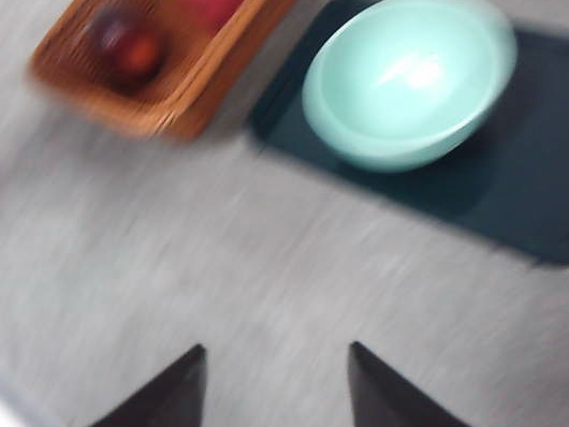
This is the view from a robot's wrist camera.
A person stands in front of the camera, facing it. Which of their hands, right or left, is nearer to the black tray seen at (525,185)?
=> left
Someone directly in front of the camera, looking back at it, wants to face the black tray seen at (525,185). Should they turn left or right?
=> left
